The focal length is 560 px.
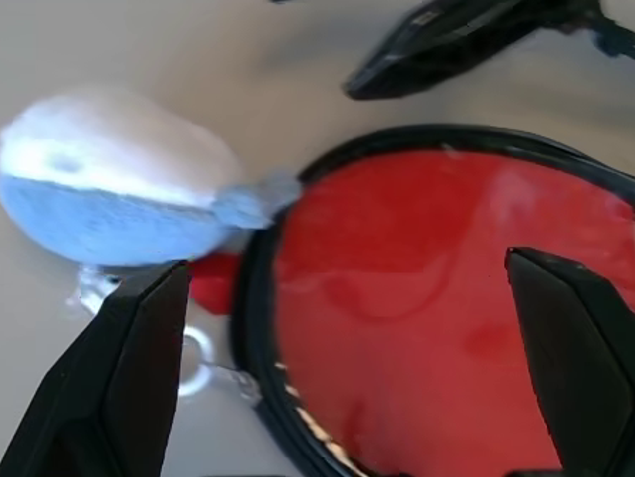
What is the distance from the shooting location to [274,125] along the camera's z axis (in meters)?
0.274

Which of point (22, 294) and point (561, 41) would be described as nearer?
point (22, 294)

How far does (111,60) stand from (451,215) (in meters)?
0.190

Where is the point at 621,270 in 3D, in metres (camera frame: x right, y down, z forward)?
(0.123, 0.013, 0.228)

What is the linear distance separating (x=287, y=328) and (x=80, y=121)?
0.102m

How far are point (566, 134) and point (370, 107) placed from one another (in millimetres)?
100

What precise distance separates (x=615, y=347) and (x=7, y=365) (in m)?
0.189

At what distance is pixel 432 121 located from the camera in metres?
0.286

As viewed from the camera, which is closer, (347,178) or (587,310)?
(587,310)

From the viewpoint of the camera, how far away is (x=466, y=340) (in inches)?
7.94

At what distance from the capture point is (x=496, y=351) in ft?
0.657

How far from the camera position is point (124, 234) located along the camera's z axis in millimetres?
195

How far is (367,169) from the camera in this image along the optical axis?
0.821ft

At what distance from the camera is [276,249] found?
22.4 centimetres

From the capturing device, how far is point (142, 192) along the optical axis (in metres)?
0.188

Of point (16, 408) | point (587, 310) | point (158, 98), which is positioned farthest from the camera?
point (158, 98)

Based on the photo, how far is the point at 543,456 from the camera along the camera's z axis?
181mm

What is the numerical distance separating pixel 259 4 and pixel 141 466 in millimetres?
299

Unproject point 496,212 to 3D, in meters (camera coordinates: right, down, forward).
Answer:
(0.076, -0.011, 0.239)

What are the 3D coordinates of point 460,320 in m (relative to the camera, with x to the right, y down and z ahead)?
(0.053, 0.030, 0.206)

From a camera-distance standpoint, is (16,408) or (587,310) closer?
(587,310)

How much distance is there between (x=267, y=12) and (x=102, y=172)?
184mm

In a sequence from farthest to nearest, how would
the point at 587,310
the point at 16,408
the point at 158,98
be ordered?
1. the point at 158,98
2. the point at 16,408
3. the point at 587,310
